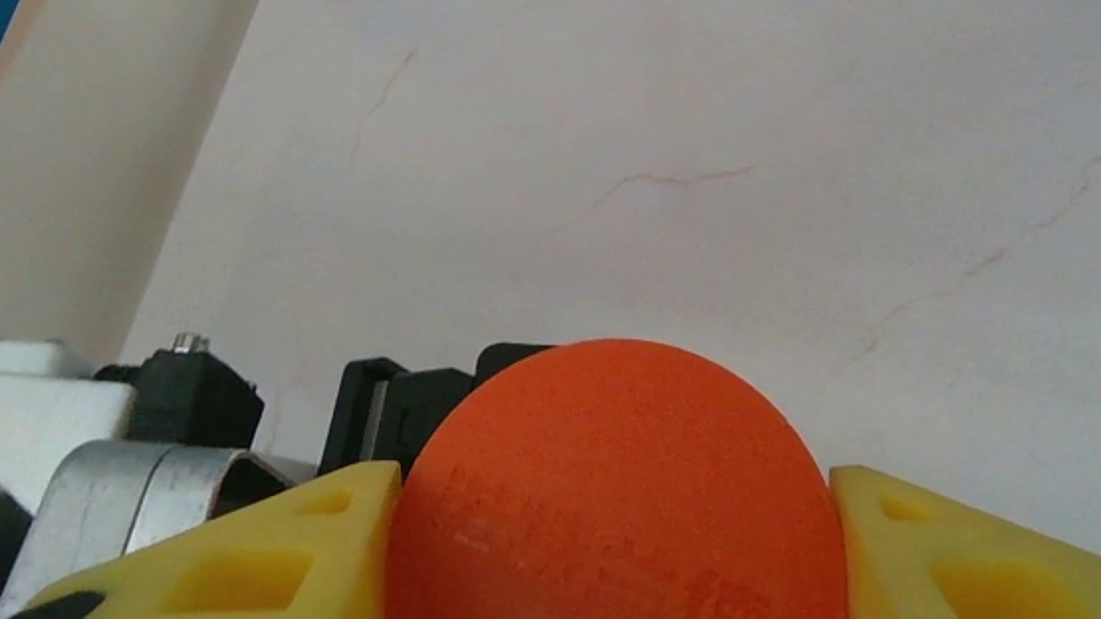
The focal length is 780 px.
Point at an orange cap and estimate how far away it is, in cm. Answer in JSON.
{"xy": [617, 526], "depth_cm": 8.2}
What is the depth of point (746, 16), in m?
0.424
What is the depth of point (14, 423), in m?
0.115
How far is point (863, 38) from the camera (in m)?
0.388
